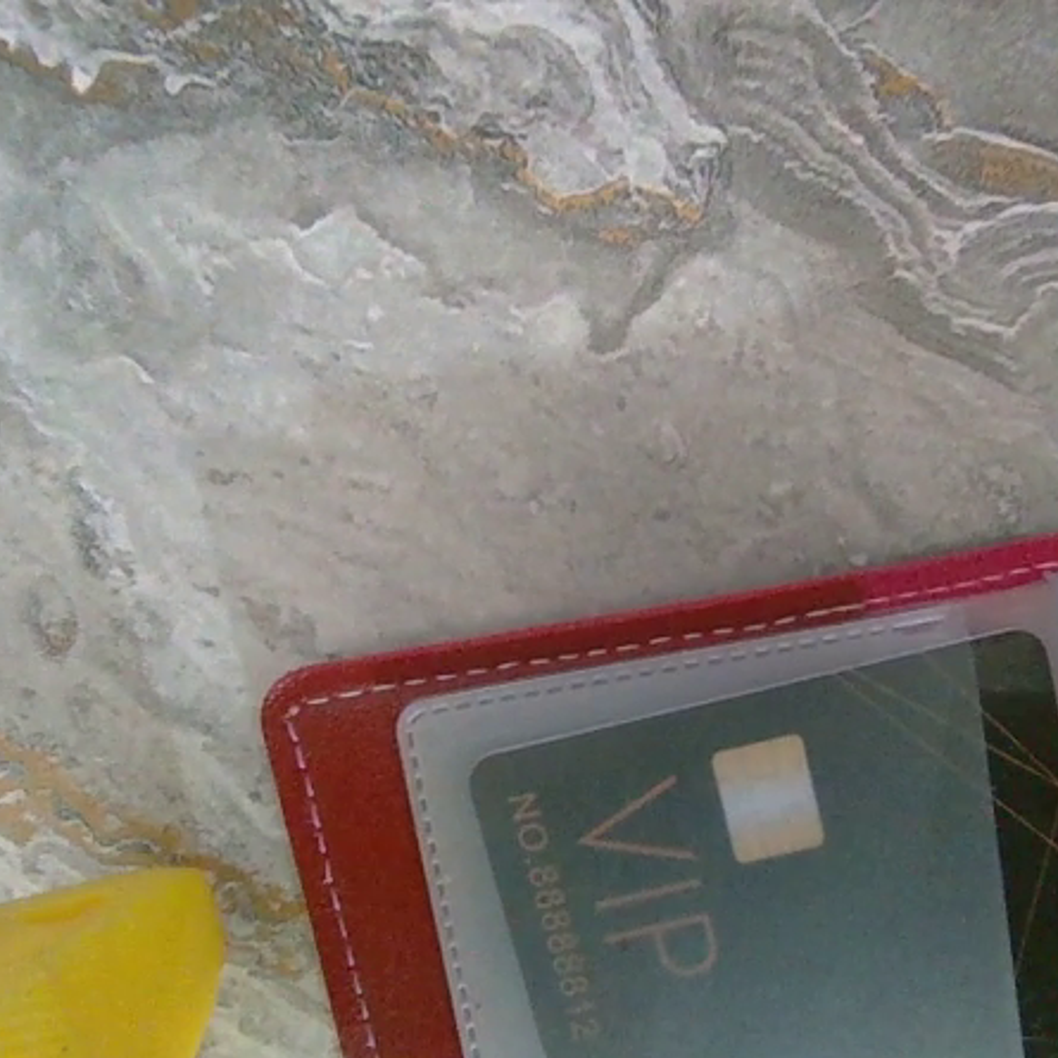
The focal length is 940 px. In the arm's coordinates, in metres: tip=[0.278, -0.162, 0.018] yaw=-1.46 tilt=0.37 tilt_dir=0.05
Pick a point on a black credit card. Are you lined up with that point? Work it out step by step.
Black credit card: at (776, 940)
Where the gripper would land: (676, 923)
Error right in the image ≈ 0.010 m
Error up in the image ≈ -0.001 m
Image right, in the arm's axes = (cos(yaw), sin(yaw)) = (cos(-1.46), sin(-1.46)) = (0.111, -0.994)
Image up, in the arm's axes = (-sin(yaw), cos(yaw)) = (0.994, 0.111)
Move = error right × image right + error up × image up = 0.010 × (0.111, -0.994) + (-0.001) × (0.994, 0.111) = (0.000, -0.010) m
Goal = tip + move = (0.278, -0.162) + (0.000, -0.010) = (0.278, -0.172) m
Distance to move = √(0.000² + (-0.010)²) = 0.010 m
Lined up (within 0.02 m)? 0.010 < 0.02, so yes
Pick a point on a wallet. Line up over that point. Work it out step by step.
Wallet: at (785, 861)
Where the gripper would land: (676, 923)
Error right in the image ≈ 0.011 m
Error up in the image ≈ 0.007 m
Image right, in the arm's axes = (cos(yaw), sin(yaw)) = (cos(-1.46), sin(-1.46)) = (0.111, -0.994)
Image up, in the arm's axes = (-sin(yaw), cos(yaw)) = (0.994, 0.111)
Move = error right × image right + error up × image up = 0.011 × (0.111, -0.994) + 0.007 × (0.994, 0.111) = (0.008, -0.010) m
Goal = tip + move = (0.278, -0.162) + (0.008, -0.010) = (0.286, -0.172) m
Distance to move = √(0.008² + (-0.010)²) = 0.013 m
Already lined up (within 0.02 m)? 0.013 < 0.02, so yes
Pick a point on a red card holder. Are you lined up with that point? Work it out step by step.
Red card holder: at (331, 714)
Where the gripper would land: (676, 923)
Error right in the image ≈ -0.034 m
Error up in the image ≈ 0.021 m
Image right, in the arm's axes = (cos(yaw), sin(yaw)) = (cos(-1.46), sin(-1.46)) = (0.111, -0.994)
Image up, in the arm's axes = (-sin(yaw), cos(yaw)) = (0.994, 0.111)
Move = error right × image right + error up × image up = -0.034 × (0.111, -0.994) + 0.021 × (0.994, 0.111) = (0.017, 0.036) m
Goal = tip + move = (0.278, -0.162) + (0.017, 0.036) = (0.295, -0.126) m
Distance to move = √(0.017² + 0.036²) = 0.040 m
Lined up (within 0.02 m)? 0.040 ≥ 0.02, so no
